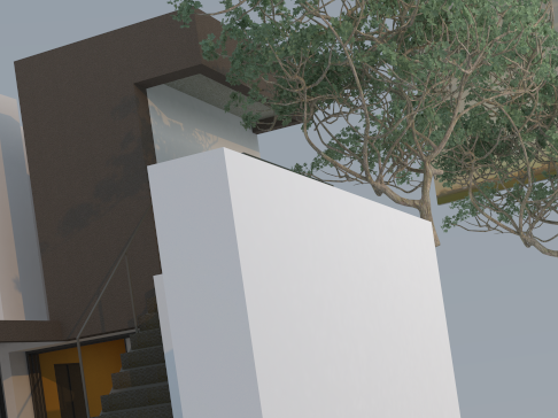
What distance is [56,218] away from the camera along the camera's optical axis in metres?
13.6

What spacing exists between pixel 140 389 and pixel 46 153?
13.8 ft

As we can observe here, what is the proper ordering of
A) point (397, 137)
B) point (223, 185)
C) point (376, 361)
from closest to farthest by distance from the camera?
point (223, 185), point (376, 361), point (397, 137)

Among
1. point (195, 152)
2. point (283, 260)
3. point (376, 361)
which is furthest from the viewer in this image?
point (195, 152)

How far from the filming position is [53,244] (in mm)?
13539

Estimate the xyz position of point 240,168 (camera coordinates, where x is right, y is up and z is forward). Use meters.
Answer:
(-0.21, 0.22, 5.79)

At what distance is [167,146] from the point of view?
13726mm

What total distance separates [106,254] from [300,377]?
7.62 metres

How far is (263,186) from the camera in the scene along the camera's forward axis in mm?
6029

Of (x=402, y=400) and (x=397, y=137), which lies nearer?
(x=402, y=400)

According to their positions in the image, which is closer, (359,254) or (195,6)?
(359,254)

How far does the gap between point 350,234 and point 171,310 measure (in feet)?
6.56

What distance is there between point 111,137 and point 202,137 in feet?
5.84

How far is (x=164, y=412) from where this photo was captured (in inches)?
409

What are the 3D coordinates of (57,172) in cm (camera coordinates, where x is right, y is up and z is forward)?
(-288, 45, 1361)

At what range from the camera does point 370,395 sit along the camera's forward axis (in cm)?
700

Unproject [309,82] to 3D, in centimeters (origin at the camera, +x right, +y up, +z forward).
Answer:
(35, 142, 1189)

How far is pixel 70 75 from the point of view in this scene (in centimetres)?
1367

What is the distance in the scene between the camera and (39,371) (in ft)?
47.6

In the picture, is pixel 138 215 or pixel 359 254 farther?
pixel 138 215

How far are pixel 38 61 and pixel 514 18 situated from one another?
632 centimetres

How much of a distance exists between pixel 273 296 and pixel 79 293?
791 centimetres

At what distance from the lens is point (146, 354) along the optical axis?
1141cm
